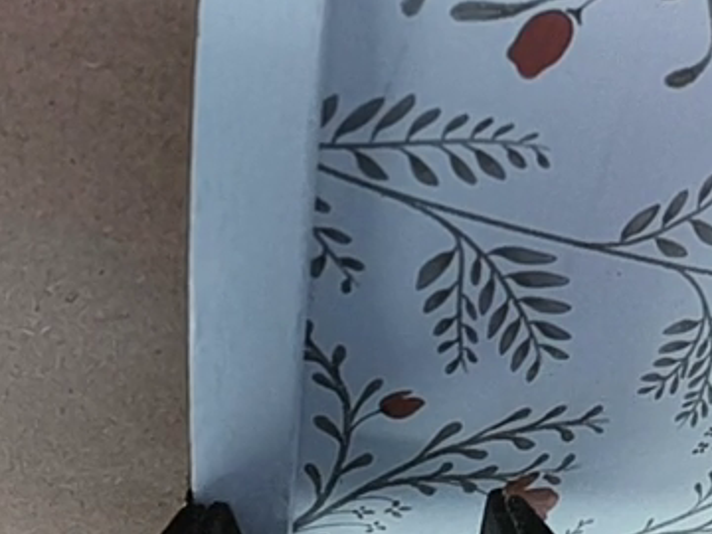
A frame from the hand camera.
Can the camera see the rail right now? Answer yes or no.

Yes

